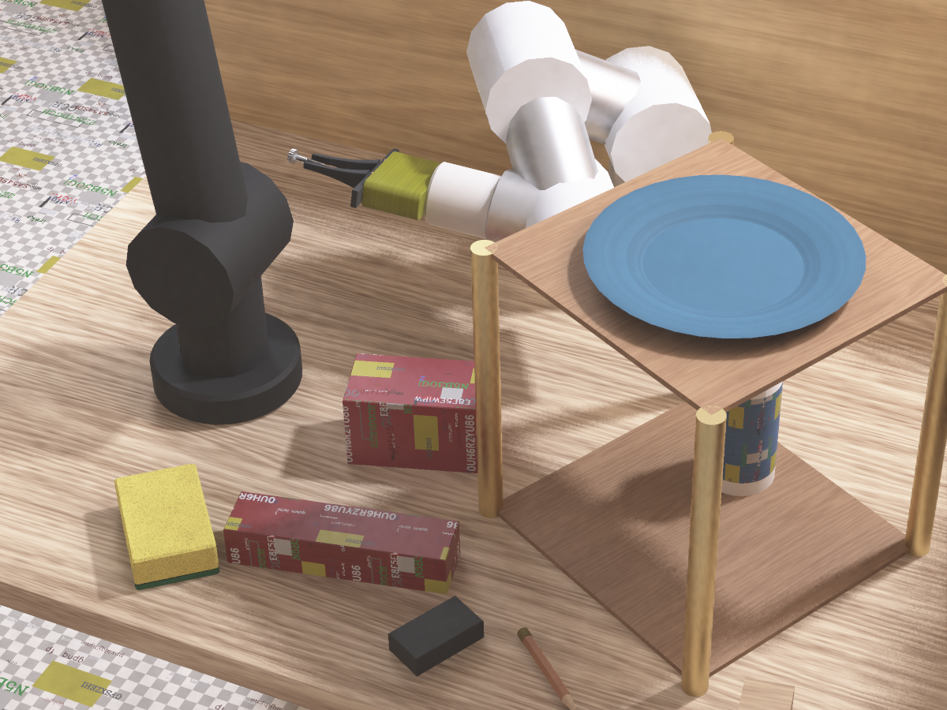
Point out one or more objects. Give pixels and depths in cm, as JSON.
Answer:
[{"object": "sponge", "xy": [166, 526], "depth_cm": 173.7}]

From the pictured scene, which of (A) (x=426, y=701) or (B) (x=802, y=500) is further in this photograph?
(B) (x=802, y=500)

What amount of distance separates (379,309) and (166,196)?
0.318 m

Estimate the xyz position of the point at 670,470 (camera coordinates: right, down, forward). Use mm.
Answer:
(175, 103, 1820)

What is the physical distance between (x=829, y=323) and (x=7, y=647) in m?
1.741

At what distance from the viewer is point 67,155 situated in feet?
12.969

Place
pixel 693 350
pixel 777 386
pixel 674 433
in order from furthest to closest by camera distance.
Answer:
pixel 674 433 > pixel 777 386 > pixel 693 350

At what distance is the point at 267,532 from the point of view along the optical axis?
1719mm

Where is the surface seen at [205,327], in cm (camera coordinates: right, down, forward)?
(-24.3, -2.5, 185.6)

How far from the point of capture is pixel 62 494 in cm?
182.4

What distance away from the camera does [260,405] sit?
1.888 meters

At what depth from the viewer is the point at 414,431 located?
1.810 metres

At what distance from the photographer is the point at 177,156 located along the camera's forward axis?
68.81 inches

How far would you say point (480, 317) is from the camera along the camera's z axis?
165.0 centimetres

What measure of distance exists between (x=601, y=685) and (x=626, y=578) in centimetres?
11.7

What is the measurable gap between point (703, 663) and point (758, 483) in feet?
0.789

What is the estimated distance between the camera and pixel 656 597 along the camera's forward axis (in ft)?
5.568

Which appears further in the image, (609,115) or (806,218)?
(609,115)
